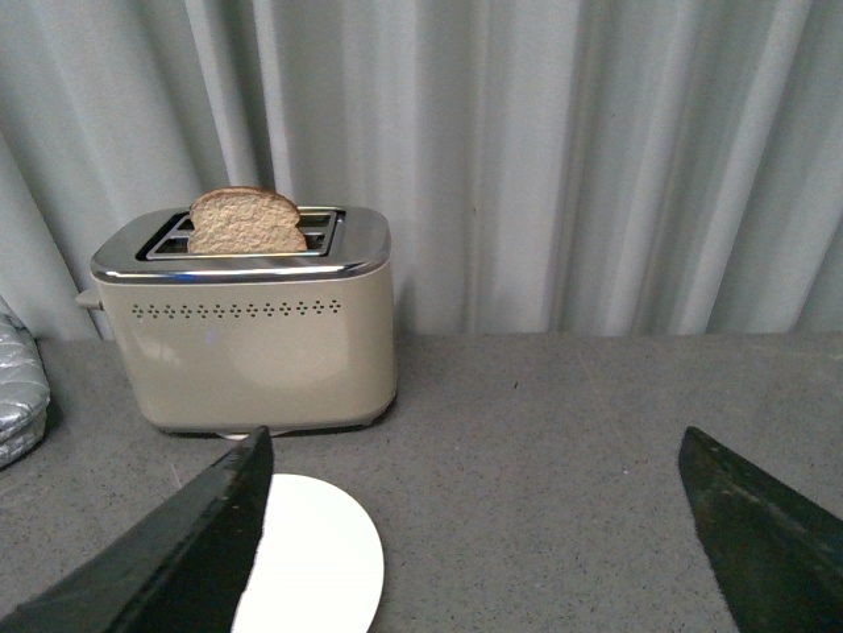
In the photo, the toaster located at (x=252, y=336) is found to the left of the gripper.
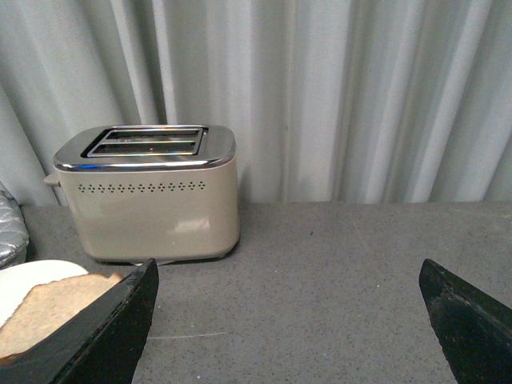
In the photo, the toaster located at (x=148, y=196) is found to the left of the gripper.
